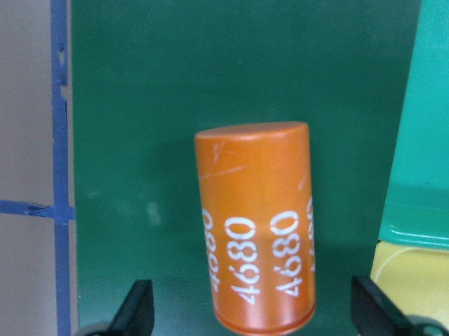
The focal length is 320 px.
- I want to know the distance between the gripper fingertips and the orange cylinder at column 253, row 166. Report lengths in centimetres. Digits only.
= 7.3
